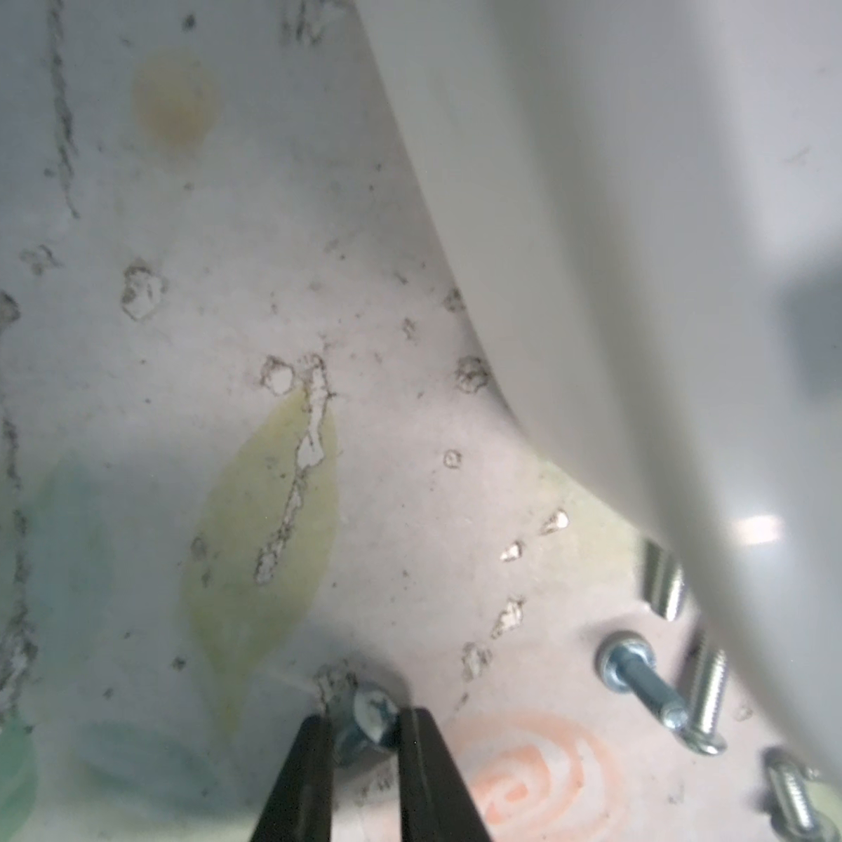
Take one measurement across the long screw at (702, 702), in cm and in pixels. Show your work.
Physical size ≈ 2.7 cm
Opposite edges: (702, 753), (703, 636)
Size in the image = √((703 − 702)² + (753 − 636)²) = 117 px
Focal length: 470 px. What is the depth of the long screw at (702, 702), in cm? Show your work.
Distance from the camera = focal length × physical size ÷ size in the image = 470 × 2.7 ÷ 117 = 10.8 cm
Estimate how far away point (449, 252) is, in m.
0.079
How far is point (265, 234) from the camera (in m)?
0.078
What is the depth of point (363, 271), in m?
0.080
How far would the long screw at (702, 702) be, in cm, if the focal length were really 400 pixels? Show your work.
Distance from the camera = focal length × physical size ÷ size in the image = 400 × 2.7 ÷ 117 = 9.2 cm
